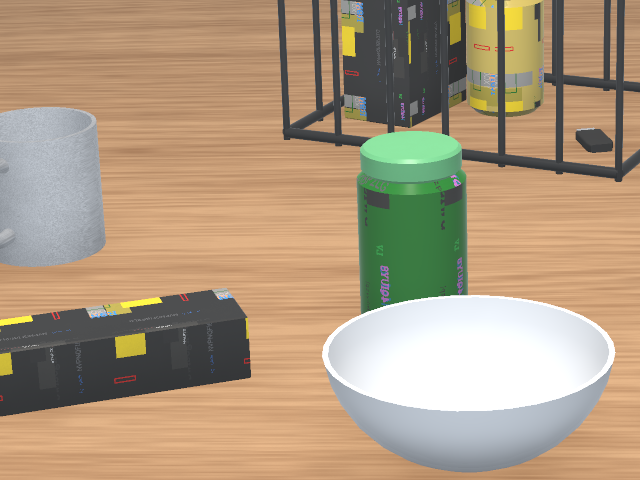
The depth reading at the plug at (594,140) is 5 ft.
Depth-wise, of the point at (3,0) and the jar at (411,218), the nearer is the jar at (411,218).
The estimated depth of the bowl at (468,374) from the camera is 4 ft.
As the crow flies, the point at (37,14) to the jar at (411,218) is 3 ft.
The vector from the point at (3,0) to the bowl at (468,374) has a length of 4 ft.
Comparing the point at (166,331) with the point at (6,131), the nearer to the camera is the point at (166,331).
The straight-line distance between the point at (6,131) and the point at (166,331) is 1 ft.
